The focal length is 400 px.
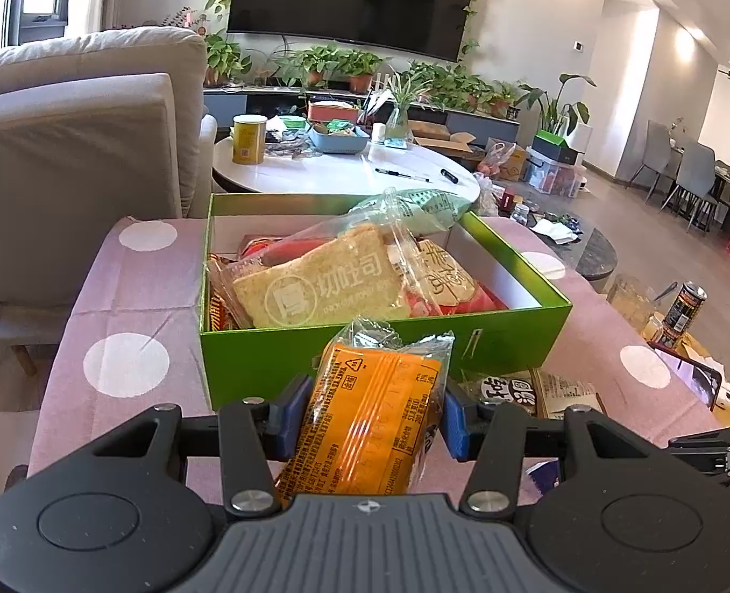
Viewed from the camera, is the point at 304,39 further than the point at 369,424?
Yes

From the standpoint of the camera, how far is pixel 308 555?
0.049 meters

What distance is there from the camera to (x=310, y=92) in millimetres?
2186

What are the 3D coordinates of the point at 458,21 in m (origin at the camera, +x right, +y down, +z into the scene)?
(0.665, -1.956, 2.335)

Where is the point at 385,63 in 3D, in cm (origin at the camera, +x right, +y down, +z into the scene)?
(13.9, -156.2, 238.8)

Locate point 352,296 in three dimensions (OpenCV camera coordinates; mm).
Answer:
(-8, 0, 264)

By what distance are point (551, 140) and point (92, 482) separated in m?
3.079

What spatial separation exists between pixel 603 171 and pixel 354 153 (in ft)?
13.201

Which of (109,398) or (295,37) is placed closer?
(109,398)

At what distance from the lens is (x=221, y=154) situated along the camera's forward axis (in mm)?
990

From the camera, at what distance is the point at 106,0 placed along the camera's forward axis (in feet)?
4.705

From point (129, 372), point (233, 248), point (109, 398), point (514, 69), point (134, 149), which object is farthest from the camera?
point (514, 69)

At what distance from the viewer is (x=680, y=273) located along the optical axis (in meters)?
2.237

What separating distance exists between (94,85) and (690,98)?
581.4 cm

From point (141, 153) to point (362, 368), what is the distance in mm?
485

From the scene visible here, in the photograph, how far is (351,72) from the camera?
90.62 inches

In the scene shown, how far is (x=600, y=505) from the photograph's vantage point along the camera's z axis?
53 millimetres

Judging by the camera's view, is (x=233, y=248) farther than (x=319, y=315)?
Yes

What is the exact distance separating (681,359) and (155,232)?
2.363 ft

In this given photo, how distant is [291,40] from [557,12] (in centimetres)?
222.5

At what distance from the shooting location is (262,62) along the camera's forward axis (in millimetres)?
2186

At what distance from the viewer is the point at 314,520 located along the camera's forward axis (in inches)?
2.22

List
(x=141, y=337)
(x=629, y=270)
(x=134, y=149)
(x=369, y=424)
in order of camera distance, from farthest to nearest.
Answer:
(x=629, y=270), (x=134, y=149), (x=141, y=337), (x=369, y=424)
